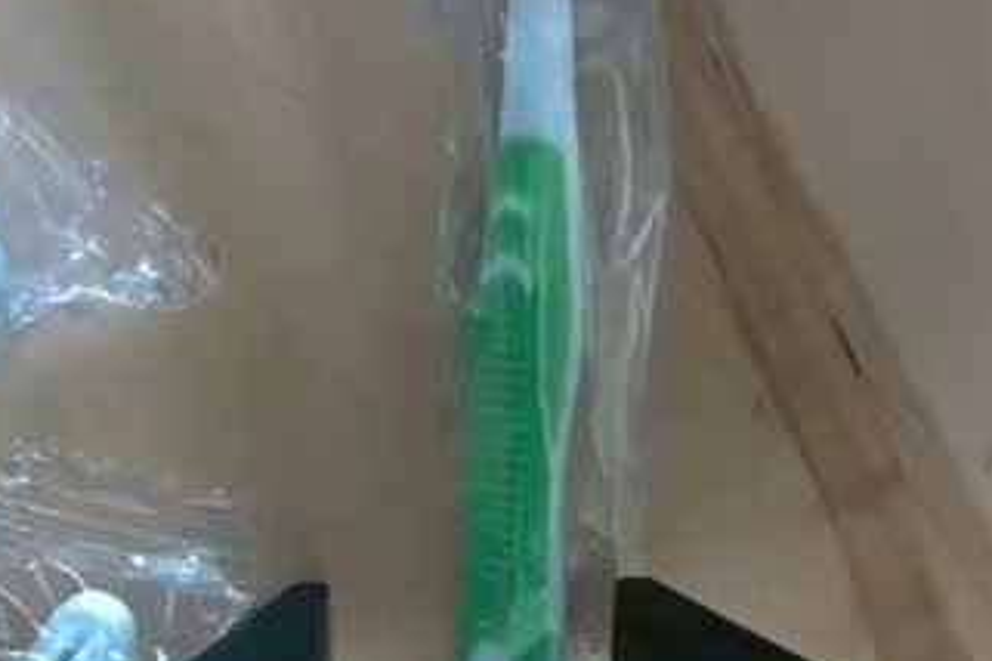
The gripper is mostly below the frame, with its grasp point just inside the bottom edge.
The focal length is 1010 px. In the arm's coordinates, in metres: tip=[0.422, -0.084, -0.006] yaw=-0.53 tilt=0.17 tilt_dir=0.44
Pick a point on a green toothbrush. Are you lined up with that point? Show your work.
Green toothbrush: pixel (505, 440)
Going straight down, the gripper lands at: (496, 629)
Gap right in the image ~ -0.002 m
Gap up in the image ~ 0.023 m
Image right, in the arm's axes = (cos(yaw), sin(yaw)) = (cos(-0.53), sin(-0.53)) = (0.863, -0.506)
Image up, in the arm's axes = (-sin(yaw), cos(yaw)) = (0.506, 0.863)
Move = gap right * image right + gap up * image up = -0.002 * (0.863, -0.506) + 0.023 * (0.506, 0.863) = (0.010, 0.021) m
Goal = tip + move = (0.422, -0.084) + (0.010, 0.021) = (0.432, -0.063) m
Distance to move = sqrt(0.010**2 + 0.021**2) = 0.023 m
Lined up (within 0.02 m)? 0.023 >= 0.02, so no
